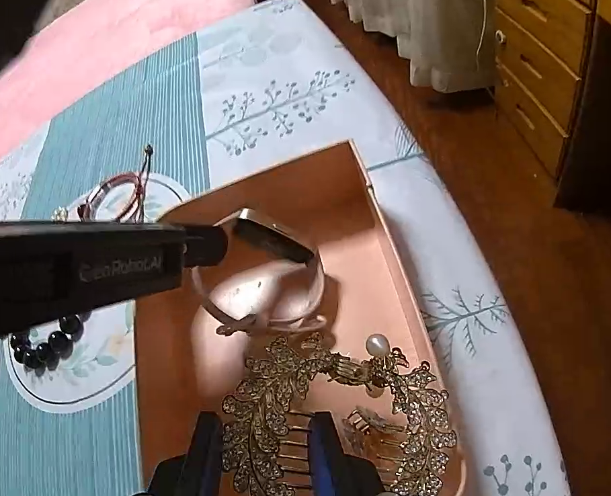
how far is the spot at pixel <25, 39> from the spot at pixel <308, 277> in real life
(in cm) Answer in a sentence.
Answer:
Measured in 3D, the distance from the spot at pixel <308, 277> to the spot at pixel <25, 39> is 18.3 cm.
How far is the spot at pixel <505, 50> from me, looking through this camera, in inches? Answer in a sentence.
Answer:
The spot at pixel <505, 50> is at a depth of 34.3 in.
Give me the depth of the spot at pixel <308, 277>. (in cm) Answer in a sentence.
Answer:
Looking through the camera, the spot at pixel <308, 277> is about 22.9 cm away.
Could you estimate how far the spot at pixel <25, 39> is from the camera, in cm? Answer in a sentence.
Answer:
Relative to the camera, the spot at pixel <25, 39> sits at a depth of 7.5 cm.
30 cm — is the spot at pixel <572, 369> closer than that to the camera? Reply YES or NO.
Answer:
NO
